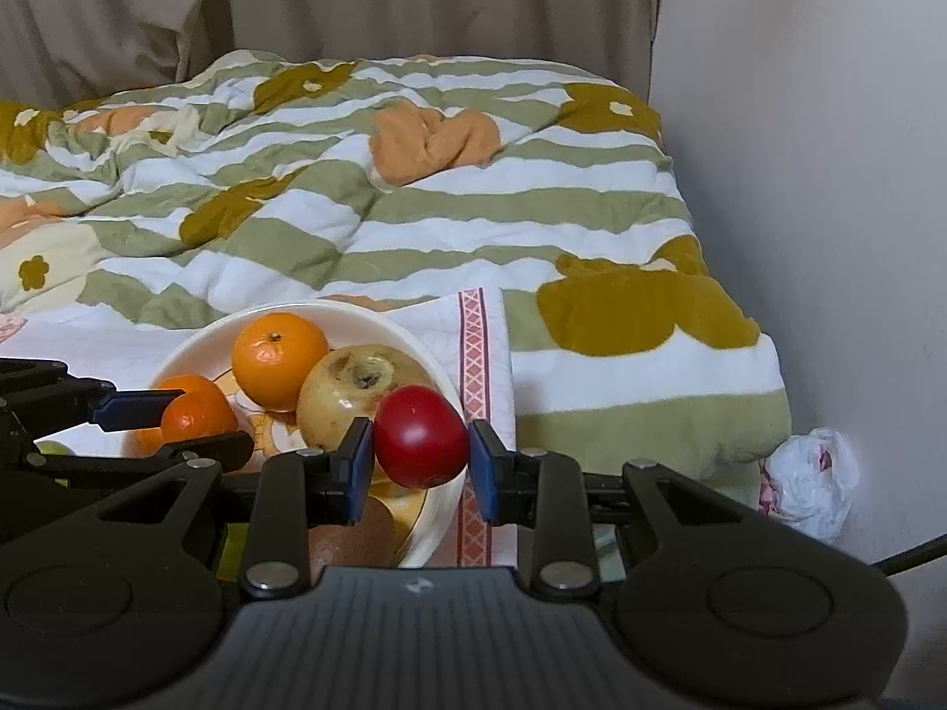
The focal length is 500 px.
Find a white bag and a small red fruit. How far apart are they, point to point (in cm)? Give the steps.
White bag: at (811, 472), depth ≈ 46.0 cm
Small red fruit: at (419, 436), depth ≈ 13.2 cm
Gap across the image ≈ 52.3 cm
Depth gap = 46.0 − 13.2 = 32.8 cm
Total distance = √(gap across the image² + depth gap²) = √(52.3² + 32.8²) = 61.7 cm
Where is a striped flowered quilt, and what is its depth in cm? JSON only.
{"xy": [267, 179], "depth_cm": 78.9}
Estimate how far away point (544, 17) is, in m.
1.123
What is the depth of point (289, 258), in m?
0.621
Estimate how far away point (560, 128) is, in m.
0.818
